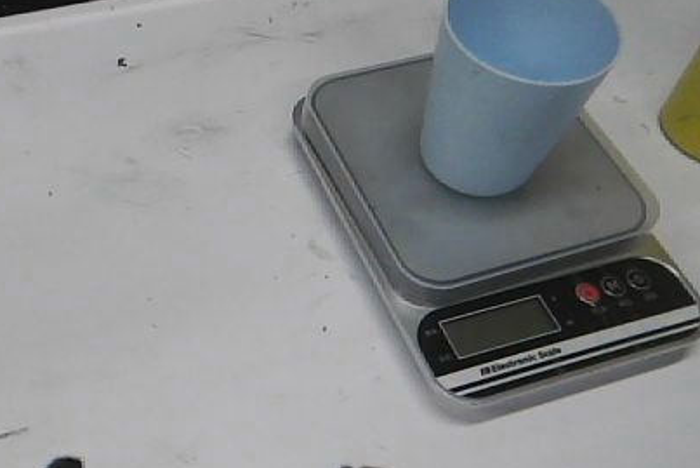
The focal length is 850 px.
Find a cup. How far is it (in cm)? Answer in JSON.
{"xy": [515, 79], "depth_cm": 34.0}
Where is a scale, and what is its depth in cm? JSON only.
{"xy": [367, 228], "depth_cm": 41.2}
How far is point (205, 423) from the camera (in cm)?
38.4
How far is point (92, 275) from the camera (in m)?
0.424
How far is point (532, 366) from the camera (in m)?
0.387
